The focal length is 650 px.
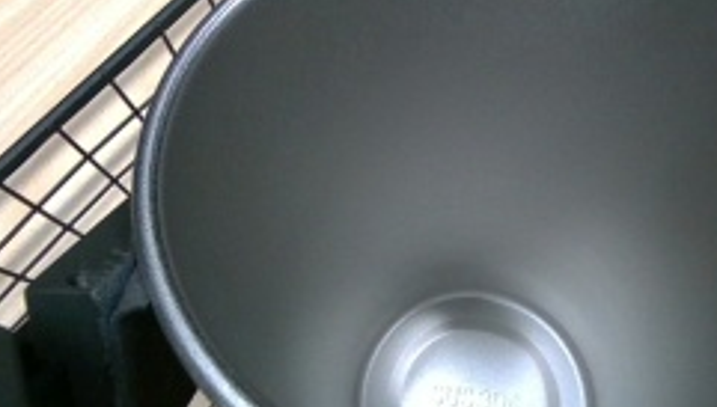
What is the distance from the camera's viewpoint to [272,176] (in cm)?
9.2

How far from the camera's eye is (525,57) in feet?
0.320

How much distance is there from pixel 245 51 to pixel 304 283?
42 mm

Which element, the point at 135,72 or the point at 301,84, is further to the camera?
the point at 135,72

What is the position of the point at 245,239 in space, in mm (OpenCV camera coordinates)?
(-14, 4, 86)

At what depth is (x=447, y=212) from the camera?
0.426 feet

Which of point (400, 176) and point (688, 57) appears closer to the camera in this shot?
point (688, 57)

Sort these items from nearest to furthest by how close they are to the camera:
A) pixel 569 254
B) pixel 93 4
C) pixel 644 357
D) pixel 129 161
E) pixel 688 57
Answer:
pixel 688 57
pixel 644 357
pixel 569 254
pixel 129 161
pixel 93 4

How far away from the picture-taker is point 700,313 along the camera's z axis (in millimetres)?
89

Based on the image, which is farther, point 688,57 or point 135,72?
point 135,72

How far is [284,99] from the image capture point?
0.292ft

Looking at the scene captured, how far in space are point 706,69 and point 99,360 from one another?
8.0 cm

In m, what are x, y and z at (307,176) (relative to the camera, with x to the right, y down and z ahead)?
(-0.007, -0.004, 0.100)

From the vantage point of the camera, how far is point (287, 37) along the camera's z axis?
0.085m

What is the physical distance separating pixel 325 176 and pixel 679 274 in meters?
0.057

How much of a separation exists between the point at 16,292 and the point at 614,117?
16.8cm

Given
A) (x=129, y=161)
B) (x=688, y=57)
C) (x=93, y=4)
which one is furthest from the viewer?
(x=93, y=4)

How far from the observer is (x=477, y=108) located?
107 millimetres

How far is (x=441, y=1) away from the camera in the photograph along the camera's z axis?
0.092 meters

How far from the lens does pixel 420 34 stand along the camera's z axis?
3.75 inches

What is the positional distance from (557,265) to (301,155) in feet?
0.210

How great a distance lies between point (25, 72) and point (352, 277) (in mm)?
151

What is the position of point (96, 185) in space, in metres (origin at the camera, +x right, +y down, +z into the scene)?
(-0.076, -0.006, 0.202)
